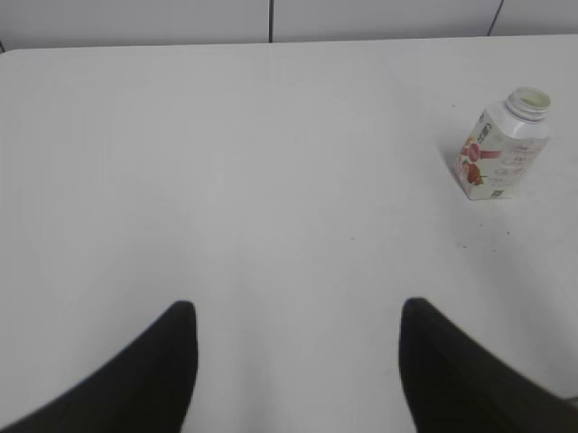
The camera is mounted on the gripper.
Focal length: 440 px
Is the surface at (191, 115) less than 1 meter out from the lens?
yep
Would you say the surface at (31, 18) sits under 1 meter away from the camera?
yep
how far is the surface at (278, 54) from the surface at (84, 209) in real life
about 0.361 meters
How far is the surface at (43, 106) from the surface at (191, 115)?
about 0.189 meters
